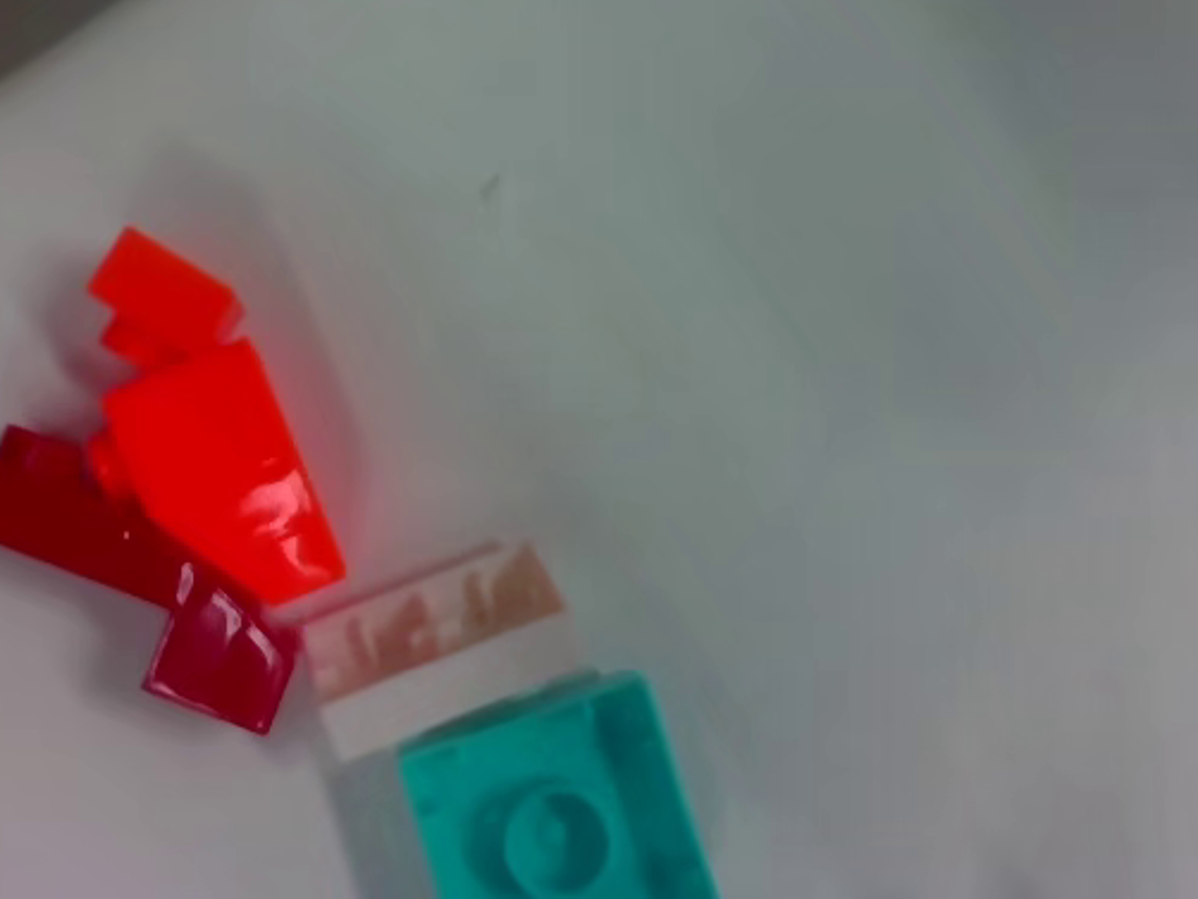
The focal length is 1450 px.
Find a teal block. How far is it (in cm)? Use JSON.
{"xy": [559, 816], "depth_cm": 17.6}
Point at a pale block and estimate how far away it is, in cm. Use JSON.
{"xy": [425, 625], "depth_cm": 18.0}
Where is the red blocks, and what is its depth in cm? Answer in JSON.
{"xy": [189, 473], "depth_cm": 17.2}
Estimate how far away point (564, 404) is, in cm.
19.0
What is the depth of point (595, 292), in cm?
19.2
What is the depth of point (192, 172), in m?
0.19
